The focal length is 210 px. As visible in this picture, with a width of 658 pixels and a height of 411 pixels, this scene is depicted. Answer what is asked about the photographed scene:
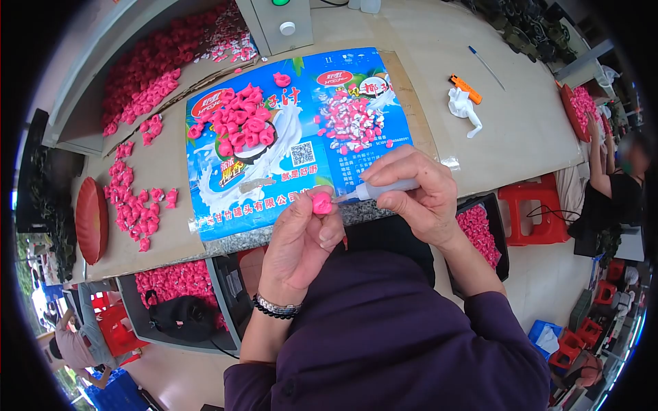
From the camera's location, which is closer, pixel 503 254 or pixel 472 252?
pixel 472 252

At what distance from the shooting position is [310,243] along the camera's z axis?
0.26 meters

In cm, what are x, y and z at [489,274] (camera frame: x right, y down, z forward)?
(24.2, 9.3, 26.1)

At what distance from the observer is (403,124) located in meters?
0.32

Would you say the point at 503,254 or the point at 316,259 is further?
the point at 503,254

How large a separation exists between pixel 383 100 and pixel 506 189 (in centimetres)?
128.1

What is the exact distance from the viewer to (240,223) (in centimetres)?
31.4

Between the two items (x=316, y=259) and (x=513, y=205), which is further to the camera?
(x=513, y=205)

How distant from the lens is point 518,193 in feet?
3.17

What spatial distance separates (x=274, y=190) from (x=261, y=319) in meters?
0.19

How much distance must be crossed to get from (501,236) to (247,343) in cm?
130.4

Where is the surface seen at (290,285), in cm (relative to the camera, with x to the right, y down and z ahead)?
(-5.5, 8.4, 24.0)

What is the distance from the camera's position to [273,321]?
0.27 m

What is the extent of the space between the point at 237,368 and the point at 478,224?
1.22m

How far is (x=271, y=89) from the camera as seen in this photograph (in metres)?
0.31

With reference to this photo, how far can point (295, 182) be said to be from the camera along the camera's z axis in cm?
31.4

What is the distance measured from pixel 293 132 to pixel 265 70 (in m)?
0.15

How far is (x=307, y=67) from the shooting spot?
312mm

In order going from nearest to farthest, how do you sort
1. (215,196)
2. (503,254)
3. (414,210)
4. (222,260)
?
(414,210) → (215,196) → (222,260) → (503,254)

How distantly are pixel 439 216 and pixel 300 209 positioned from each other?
14.2 cm

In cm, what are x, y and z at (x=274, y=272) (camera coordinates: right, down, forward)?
(-7.2, 6.6, 23.1)

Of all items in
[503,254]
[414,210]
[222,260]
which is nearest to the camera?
[414,210]

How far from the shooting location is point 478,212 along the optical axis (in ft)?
3.32
